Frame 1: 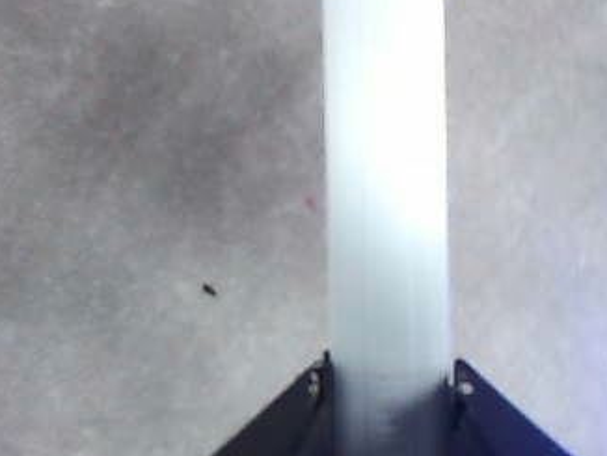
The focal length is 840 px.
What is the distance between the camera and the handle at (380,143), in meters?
0.114
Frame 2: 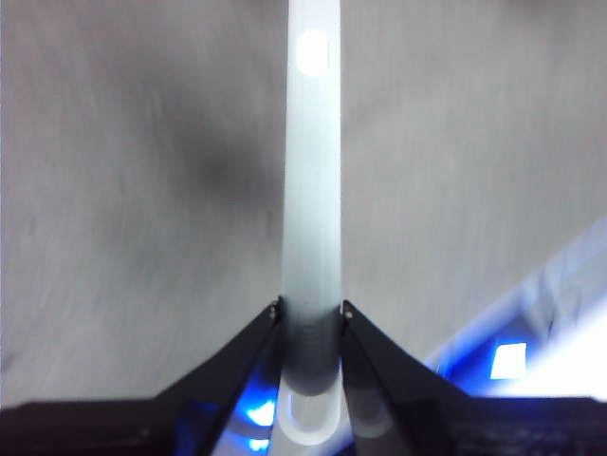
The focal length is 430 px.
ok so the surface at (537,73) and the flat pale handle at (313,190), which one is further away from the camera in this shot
surface at (537,73)
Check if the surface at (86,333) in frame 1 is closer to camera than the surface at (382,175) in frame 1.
No.
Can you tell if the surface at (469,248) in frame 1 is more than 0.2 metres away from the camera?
Yes.
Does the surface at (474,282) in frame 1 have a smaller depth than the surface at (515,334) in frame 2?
Yes.
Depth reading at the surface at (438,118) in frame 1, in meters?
0.115
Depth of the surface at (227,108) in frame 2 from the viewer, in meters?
0.358
